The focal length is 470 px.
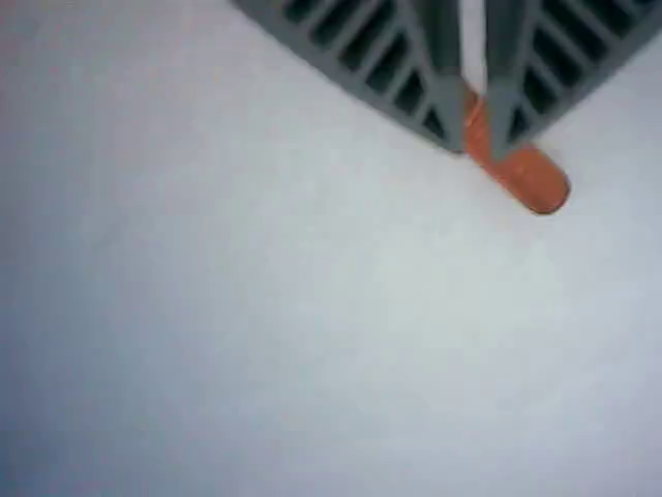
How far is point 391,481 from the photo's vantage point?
0.149 m

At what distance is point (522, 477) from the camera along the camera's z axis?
0.144 meters

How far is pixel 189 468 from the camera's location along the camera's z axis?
0.161 meters

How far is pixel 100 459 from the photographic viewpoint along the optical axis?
0.551 ft

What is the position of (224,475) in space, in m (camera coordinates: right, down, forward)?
(-0.036, 0.076, 0.158)

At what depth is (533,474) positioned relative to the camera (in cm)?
14.4

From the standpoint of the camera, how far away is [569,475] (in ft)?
0.466

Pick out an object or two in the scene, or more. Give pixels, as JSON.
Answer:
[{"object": "orange bolt", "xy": [528, 178]}]

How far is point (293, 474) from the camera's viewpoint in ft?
0.508

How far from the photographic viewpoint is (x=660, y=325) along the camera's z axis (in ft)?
0.513

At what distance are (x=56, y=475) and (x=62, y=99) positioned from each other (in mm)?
180

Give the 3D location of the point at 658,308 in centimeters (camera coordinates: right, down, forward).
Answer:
(11.2, 2.0, 15.9)
